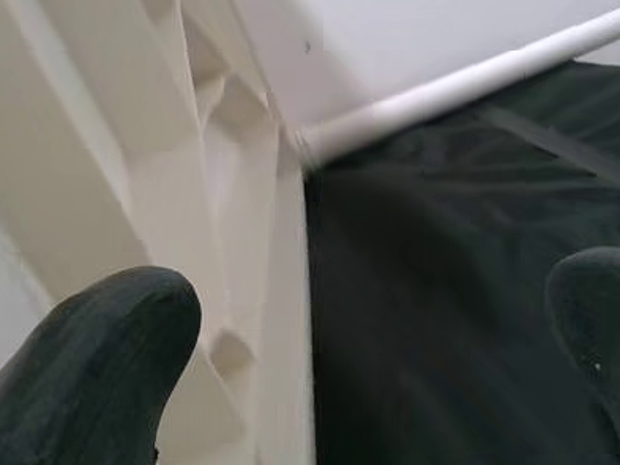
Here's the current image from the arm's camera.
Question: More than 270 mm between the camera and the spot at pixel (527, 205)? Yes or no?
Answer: yes

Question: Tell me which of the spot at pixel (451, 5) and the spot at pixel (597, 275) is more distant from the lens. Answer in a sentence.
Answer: The spot at pixel (451, 5) is further away.

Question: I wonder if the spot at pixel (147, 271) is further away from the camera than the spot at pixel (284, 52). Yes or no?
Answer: no

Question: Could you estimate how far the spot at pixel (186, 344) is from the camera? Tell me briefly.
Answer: 97 mm, roughly.

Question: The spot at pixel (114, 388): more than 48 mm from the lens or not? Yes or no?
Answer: yes

